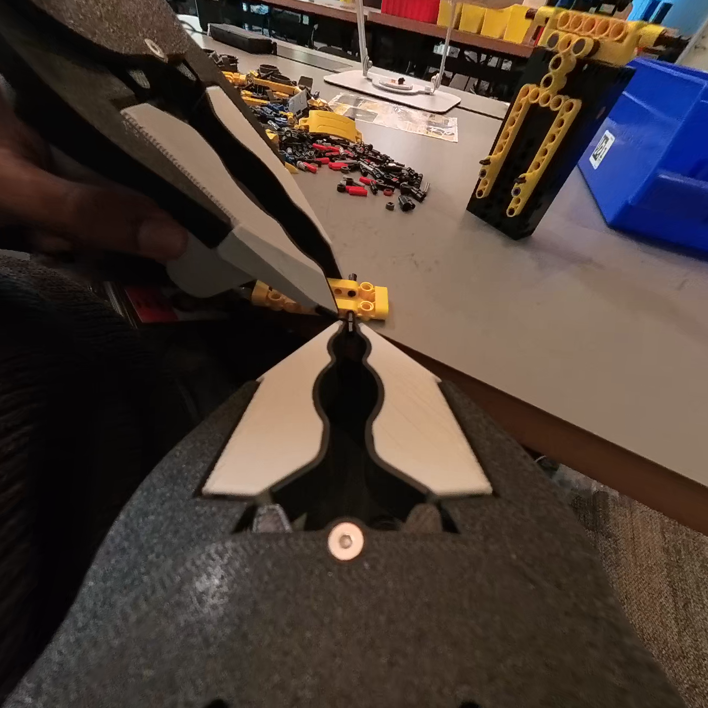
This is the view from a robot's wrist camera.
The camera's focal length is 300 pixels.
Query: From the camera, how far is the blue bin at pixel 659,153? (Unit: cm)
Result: 23.4 cm
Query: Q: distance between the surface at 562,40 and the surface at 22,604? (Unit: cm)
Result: 33.6 cm
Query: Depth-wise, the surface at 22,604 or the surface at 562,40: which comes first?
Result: The surface at 22,604
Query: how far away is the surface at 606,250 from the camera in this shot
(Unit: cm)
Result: 25.7 cm
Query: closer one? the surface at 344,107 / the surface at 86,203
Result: The surface at 86,203
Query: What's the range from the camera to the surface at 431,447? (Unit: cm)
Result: 7.4 cm
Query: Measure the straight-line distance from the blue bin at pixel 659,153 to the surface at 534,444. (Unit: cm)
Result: 26.3 cm
